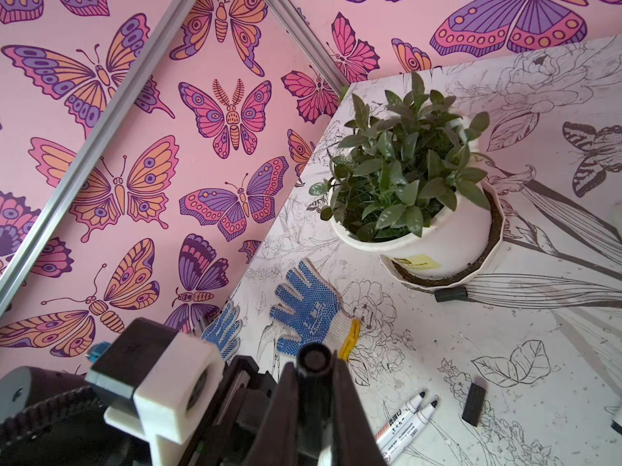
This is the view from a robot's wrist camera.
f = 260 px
Now determine: the surface at [415, 141] or the surface at [17, 29], which is farther from the camera?
(a) the surface at [17, 29] (b) the surface at [415, 141]
(a) the surface at [17, 29]
How far away does the surface at [56, 65] sit from the point where this was shot?
(a) 4.9 centimetres (b) 10.3 centimetres (c) 45.7 centimetres (d) 21.8 centimetres
(c) 45.7 centimetres
Estimate the depth separation of the surface at [446, 54] relative to the surface at [456, 217].
(a) 24.2 centimetres (b) 51.7 centimetres (c) 110.5 centimetres
(a) 24.2 centimetres
quick q: the surface at [73, 60] under 31 centimetres from the cam?
(a) No (b) Yes
(a) No
